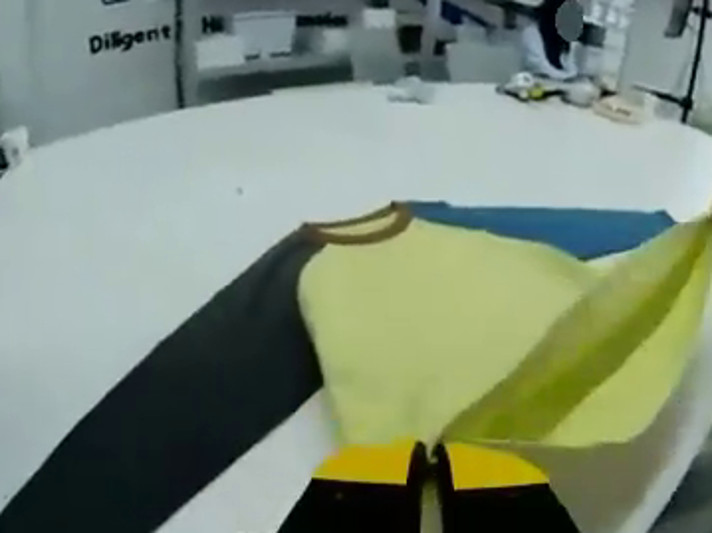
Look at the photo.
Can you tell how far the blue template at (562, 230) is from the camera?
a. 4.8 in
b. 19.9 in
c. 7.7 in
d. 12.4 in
b
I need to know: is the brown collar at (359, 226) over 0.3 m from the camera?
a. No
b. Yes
b
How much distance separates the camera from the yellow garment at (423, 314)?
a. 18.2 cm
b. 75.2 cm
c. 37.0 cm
c
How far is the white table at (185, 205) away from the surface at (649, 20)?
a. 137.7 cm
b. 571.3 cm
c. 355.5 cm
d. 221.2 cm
b
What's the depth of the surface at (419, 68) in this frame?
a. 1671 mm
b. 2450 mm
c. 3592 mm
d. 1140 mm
b
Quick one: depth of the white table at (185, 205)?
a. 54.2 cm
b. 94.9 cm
a
